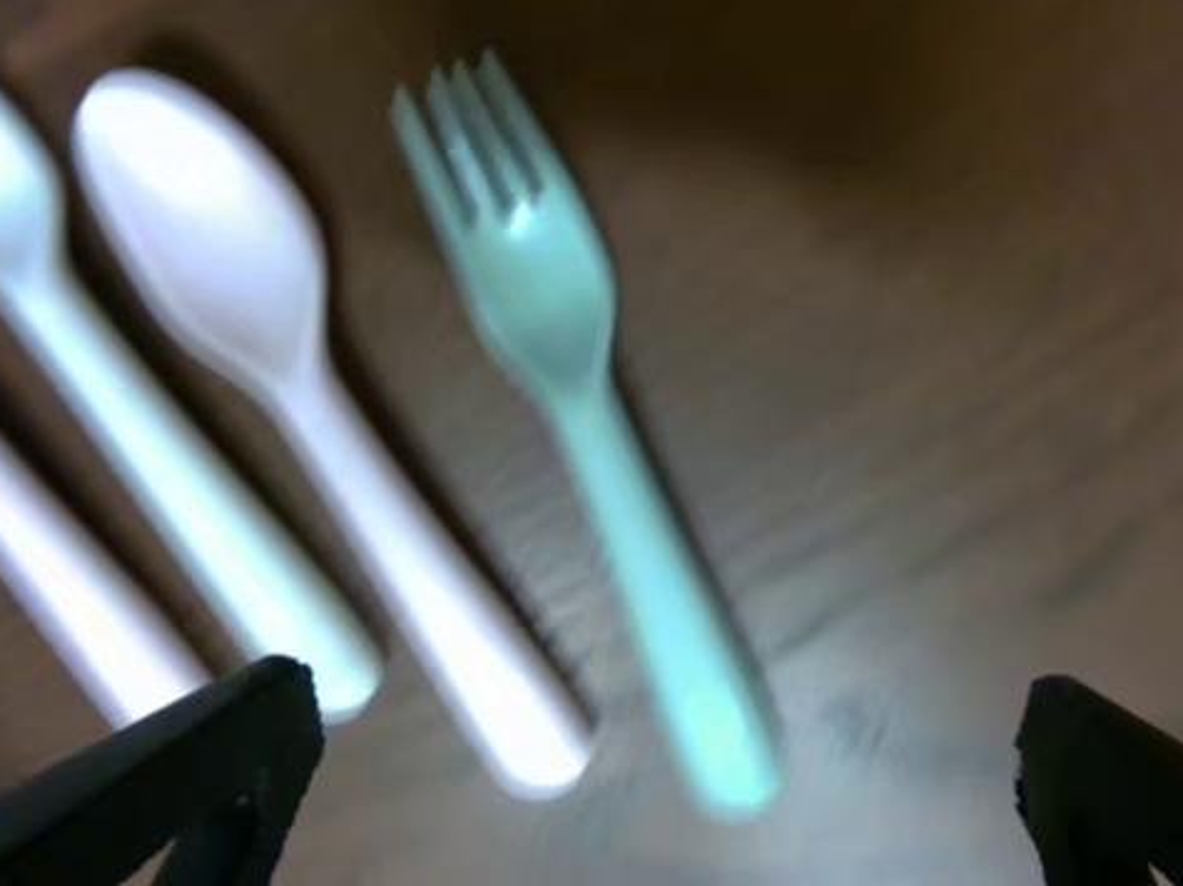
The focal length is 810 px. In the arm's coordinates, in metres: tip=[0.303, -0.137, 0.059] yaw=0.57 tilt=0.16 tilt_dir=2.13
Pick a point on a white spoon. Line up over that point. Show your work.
White spoon: at (202, 212)
Going straight down, the gripper lands at: (663, 512)
Gap right in the picture ≈ -0.083 m
Gap up in the picture ≈ 0.058 m
Picture right, in the arm's axes = (cos(yaw), sin(yaw)) = (cos(0.57), sin(0.57)) = (0.842, 0.540)
Picture up, in the arm's axes = (-sin(yaw), cos(yaw)) = (-0.540, 0.842)
Move = gap right × picture right + gap up × picture up = -0.083 × (0.842, 0.540) + 0.058 × (-0.540, 0.842) = (-0.101, 0.004) m
Target = tip + move = (0.303, -0.137) + (-0.101, 0.004) = (0.202, -0.133) m
Distance to move = √((-0.101)² + 0.004²) = 0.101 m
Lined up before moving (within 0.02 m)? 0.101 ≥ 0.02, so no
